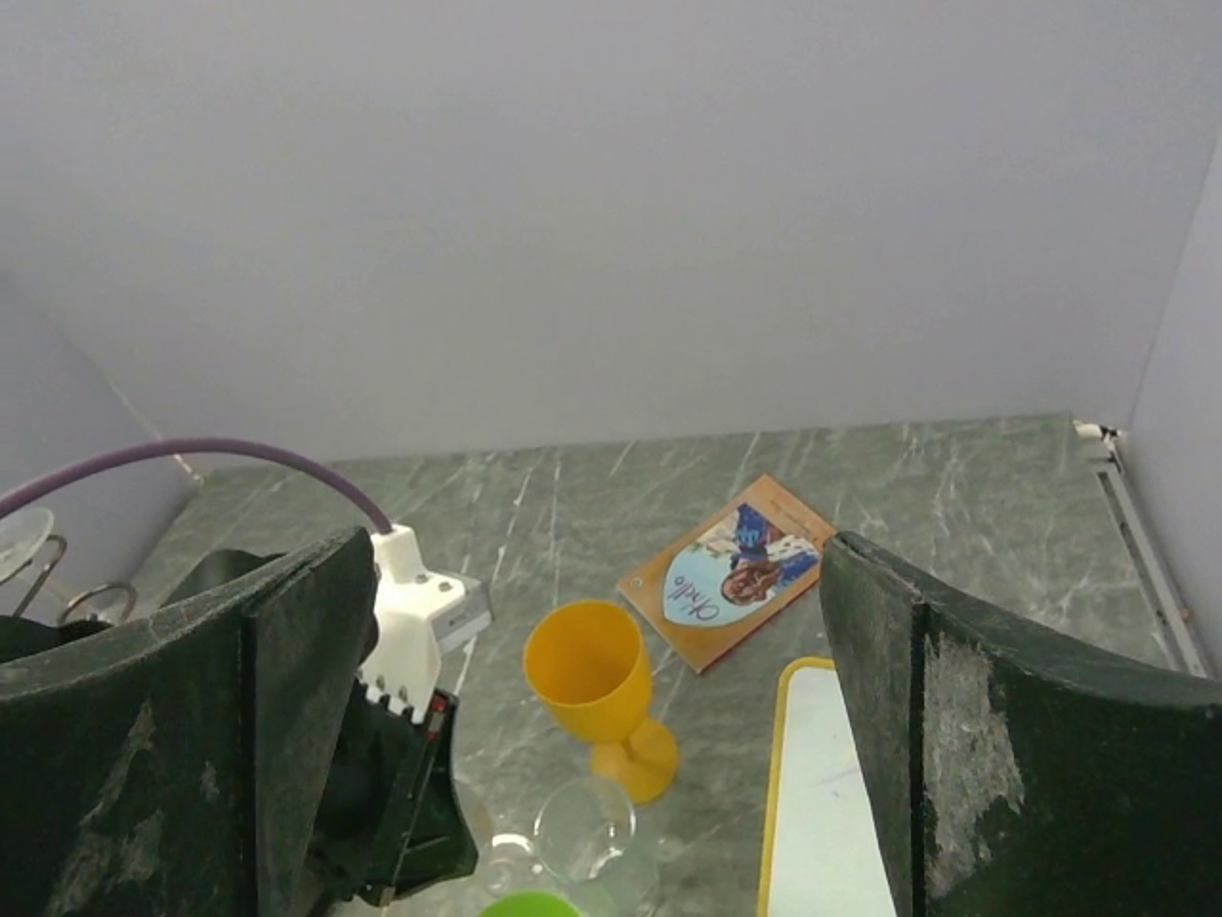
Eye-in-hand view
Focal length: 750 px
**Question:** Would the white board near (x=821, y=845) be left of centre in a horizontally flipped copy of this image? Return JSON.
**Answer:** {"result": "yes"}

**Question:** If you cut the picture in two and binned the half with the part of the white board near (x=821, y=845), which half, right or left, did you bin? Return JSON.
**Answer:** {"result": "right"}

